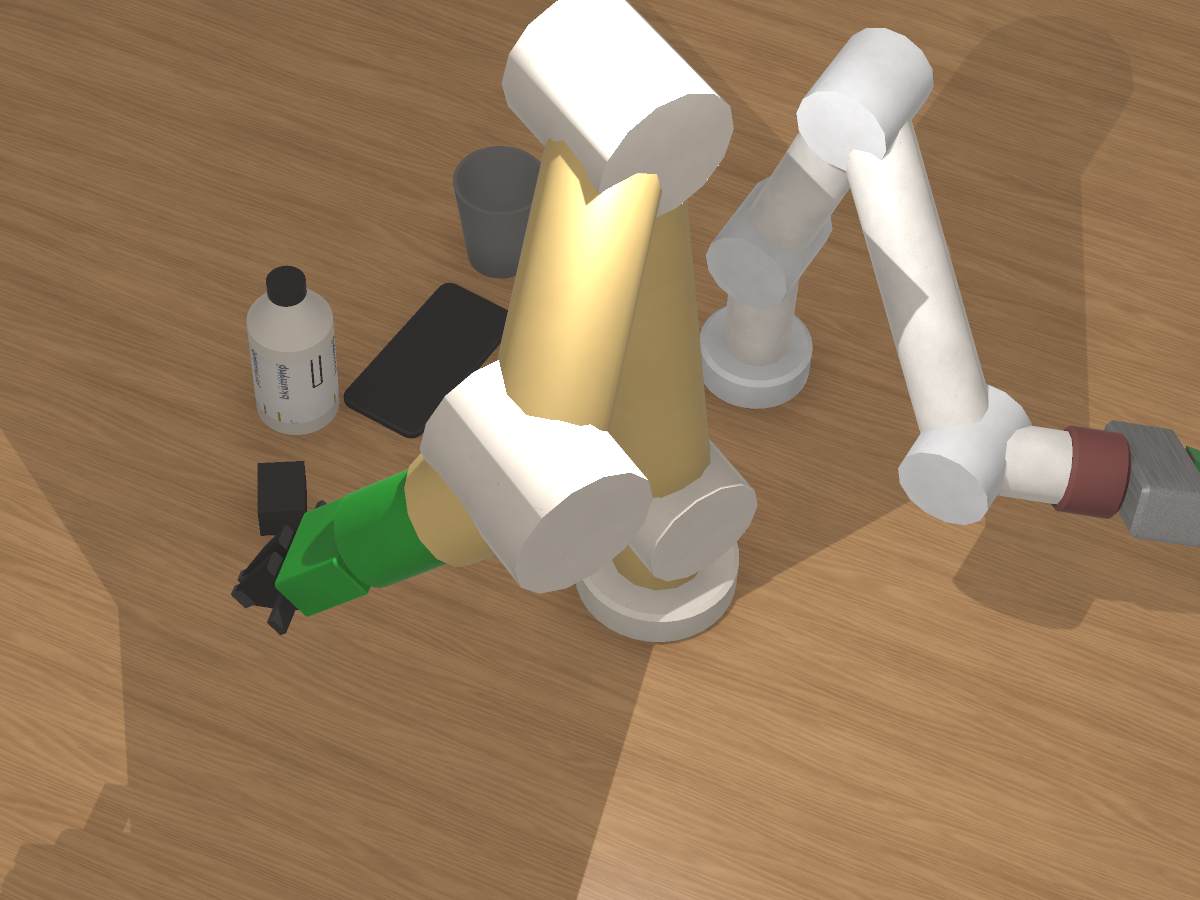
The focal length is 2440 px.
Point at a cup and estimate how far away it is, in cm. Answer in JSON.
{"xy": [495, 206], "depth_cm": 205.6}
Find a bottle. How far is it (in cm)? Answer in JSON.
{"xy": [293, 355], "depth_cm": 186.0}
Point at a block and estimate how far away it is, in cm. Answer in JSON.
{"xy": [281, 496], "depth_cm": 186.2}
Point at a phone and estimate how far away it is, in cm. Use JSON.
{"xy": [427, 359], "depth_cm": 197.9}
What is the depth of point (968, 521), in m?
1.73
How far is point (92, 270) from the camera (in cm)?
203.6
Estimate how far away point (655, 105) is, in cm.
135.9
